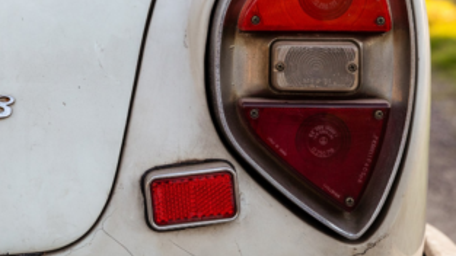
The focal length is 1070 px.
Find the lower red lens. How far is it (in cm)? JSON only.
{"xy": [322, 141], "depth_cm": 102.2}
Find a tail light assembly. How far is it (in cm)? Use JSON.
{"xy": [319, 64], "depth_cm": 100.5}
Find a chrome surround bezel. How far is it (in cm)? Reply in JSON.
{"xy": [216, 58], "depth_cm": 101.5}
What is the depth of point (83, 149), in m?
1.023
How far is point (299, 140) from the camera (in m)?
1.022
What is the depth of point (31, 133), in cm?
102.2
